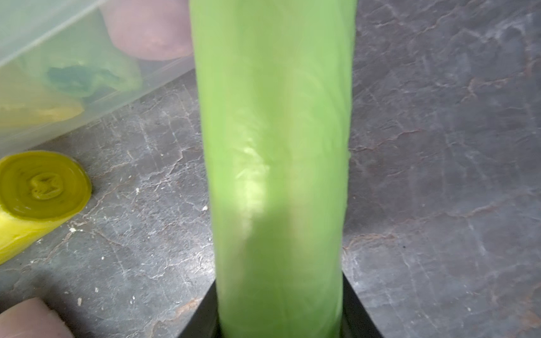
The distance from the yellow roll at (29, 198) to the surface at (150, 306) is 10.4 centimeters.
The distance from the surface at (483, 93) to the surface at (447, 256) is 9.7 centimeters.
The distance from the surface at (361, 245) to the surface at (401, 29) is 13.0 centimeters.
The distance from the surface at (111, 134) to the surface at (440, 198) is 23.1 centimeters.
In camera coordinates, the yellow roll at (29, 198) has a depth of 13.2 centimeters.
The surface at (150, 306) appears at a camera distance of 17.3 centimeters.
